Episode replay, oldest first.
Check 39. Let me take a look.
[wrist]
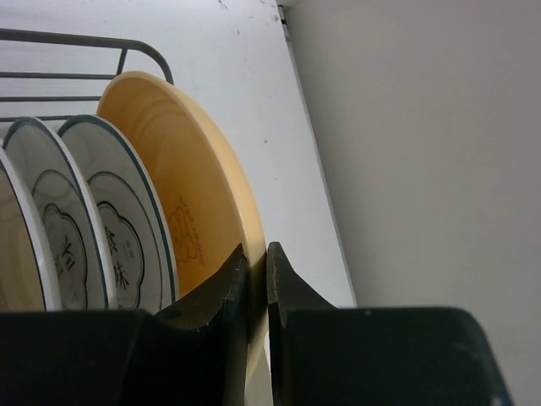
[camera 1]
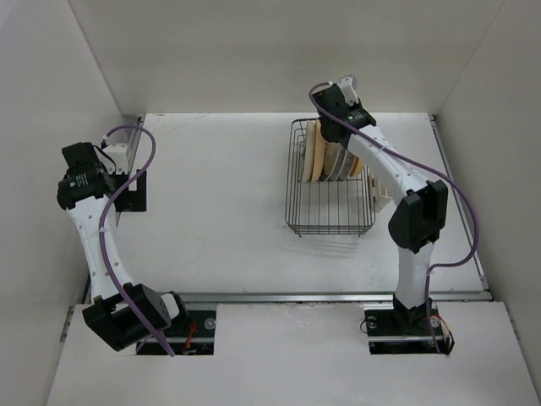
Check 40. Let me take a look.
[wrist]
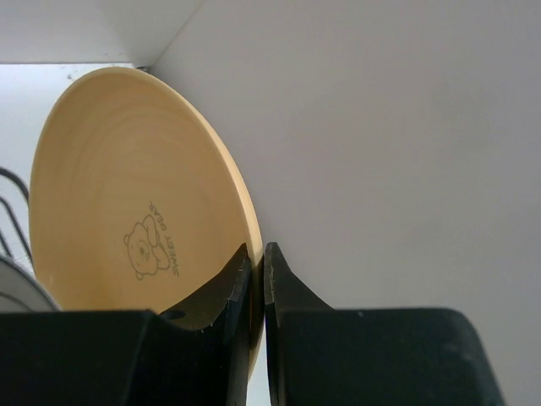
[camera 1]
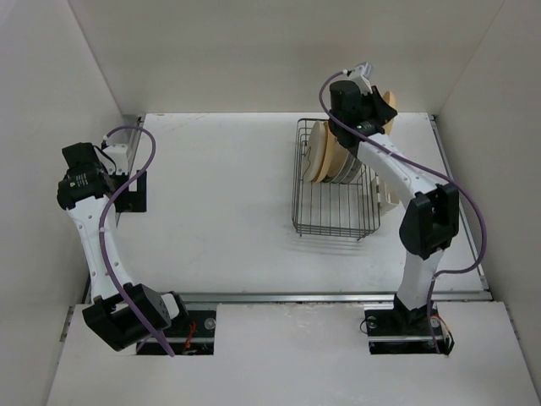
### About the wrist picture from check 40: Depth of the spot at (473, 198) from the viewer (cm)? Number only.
40.0

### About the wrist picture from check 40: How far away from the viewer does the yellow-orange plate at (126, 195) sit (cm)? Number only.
19.9

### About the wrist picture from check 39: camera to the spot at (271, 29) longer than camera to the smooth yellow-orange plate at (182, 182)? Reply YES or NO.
YES

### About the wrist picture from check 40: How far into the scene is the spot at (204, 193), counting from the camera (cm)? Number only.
16.8

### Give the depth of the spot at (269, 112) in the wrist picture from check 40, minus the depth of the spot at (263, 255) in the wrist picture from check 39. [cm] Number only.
36.4

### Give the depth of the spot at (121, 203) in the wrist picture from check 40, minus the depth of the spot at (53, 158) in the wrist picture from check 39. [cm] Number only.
4.1

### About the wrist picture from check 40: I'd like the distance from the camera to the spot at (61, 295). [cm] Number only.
21.8

